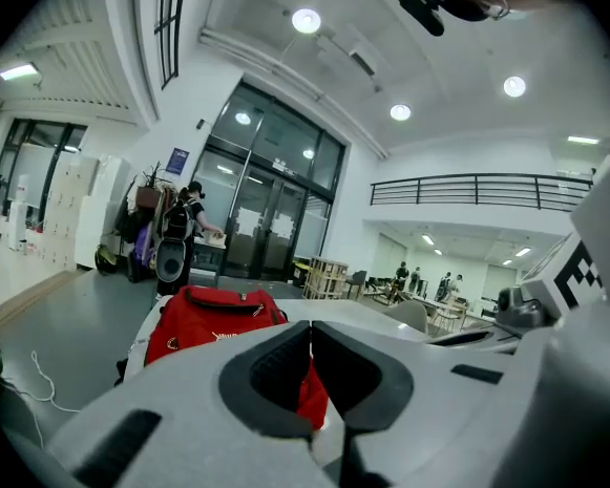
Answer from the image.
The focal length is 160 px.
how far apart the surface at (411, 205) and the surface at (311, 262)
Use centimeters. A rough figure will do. 331 cm
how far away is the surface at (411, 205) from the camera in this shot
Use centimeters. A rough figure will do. 392 cm
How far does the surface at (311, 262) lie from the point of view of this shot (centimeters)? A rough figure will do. 325 cm
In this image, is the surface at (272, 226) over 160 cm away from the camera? Yes
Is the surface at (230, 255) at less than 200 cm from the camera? No
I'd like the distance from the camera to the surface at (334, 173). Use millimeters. 4522 mm
